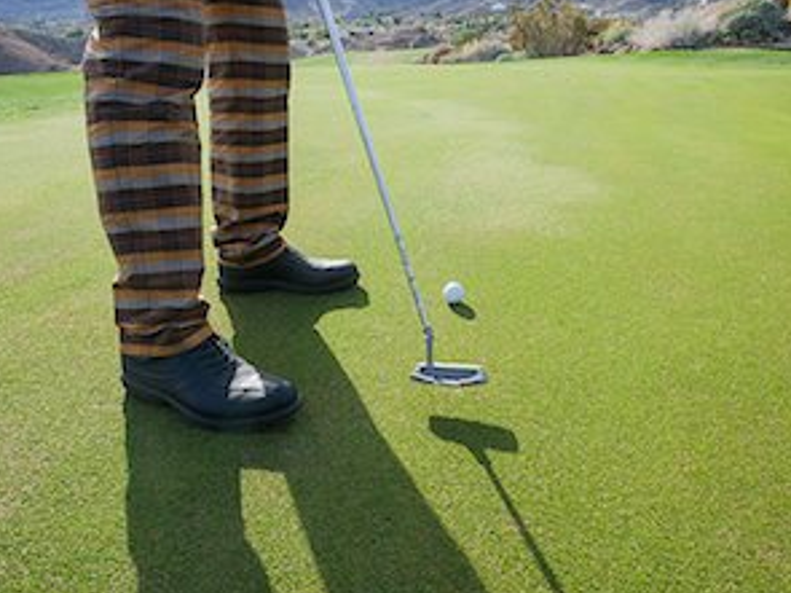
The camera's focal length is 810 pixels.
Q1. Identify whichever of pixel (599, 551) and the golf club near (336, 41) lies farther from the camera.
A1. Probably the golf club near (336, 41).

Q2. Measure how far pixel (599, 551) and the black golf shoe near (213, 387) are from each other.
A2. About 57.0 centimeters apart.

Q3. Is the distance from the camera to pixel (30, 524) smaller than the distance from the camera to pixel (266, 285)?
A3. yes

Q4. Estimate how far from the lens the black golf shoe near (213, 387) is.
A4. Maybe 116.2 centimeters.

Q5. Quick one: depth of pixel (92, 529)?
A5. Roughly 104.3 centimeters from the viewpoint.

